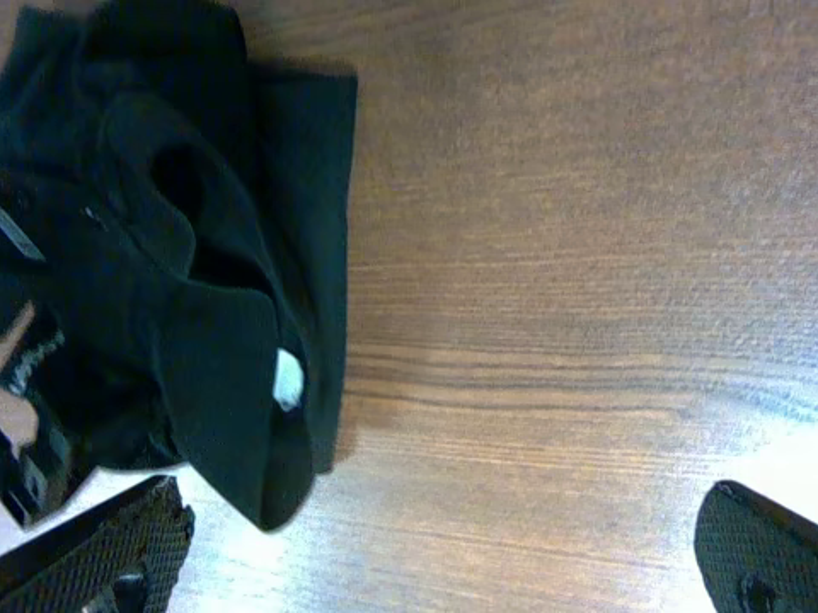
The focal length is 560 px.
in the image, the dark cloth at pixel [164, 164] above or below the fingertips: above
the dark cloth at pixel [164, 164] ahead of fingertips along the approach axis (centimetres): 14
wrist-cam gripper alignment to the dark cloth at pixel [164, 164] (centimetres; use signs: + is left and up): 11, 3
